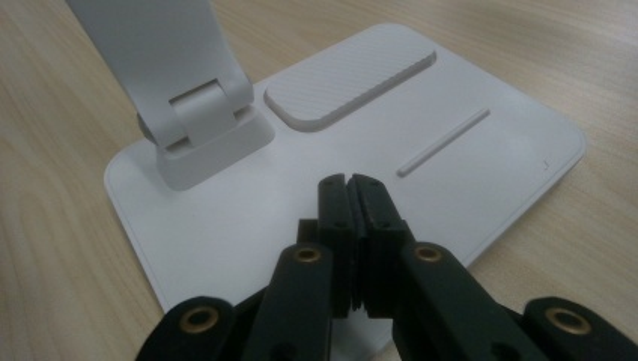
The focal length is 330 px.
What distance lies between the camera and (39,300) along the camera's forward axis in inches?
4.71

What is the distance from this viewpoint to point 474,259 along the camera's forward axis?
10.6 cm

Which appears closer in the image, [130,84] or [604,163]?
[130,84]

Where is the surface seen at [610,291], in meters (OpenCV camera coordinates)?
(0.099, 0.037, 0.110)

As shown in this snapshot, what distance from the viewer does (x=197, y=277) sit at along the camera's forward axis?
106 millimetres

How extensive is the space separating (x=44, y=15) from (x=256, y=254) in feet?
0.944

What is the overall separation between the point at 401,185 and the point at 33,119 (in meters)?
0.202

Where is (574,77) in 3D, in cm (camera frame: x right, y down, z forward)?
(14.0, -5.6, 17.8)

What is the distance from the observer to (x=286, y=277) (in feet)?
0.200

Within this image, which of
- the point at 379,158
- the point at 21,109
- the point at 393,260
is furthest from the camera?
the point at 21,109

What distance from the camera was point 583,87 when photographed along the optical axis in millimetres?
173

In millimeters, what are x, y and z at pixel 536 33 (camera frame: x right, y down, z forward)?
(138, -93, 206)

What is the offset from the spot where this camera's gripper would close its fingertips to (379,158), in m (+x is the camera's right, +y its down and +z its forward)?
(0.015, -0.015, 0.017)

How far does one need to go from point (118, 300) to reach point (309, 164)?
0.086 metres

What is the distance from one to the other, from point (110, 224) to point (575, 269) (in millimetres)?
181

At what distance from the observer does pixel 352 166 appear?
5.05 inches

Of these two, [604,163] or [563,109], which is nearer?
[604,163]

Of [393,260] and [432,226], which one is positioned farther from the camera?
[432,226]

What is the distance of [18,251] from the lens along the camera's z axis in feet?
0.433

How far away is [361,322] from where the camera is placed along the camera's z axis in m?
0.082

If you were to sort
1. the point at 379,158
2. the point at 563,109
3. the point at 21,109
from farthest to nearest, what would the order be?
1. the point at 21,109
2. the point at 563,109
3. the point at 379,158

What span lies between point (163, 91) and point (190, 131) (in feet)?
0.051

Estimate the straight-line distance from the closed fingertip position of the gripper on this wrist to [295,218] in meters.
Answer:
0.019

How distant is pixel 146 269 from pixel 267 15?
0.199 metres

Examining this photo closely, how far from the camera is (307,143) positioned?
0.444ft

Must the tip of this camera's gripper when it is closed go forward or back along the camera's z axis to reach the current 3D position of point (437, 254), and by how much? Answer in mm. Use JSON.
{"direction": "back", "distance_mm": 45}

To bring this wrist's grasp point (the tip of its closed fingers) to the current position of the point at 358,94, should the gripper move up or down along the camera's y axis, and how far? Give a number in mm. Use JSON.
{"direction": "up", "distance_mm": 45}
